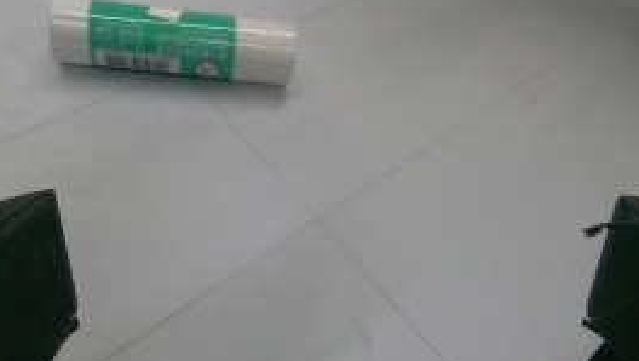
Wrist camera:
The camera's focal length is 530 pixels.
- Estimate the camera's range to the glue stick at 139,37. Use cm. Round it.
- Approx. 20 centimetres
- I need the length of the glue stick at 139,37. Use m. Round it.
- Approx. 0.09 metres
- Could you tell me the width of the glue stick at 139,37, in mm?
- Approx. 24 millimetres
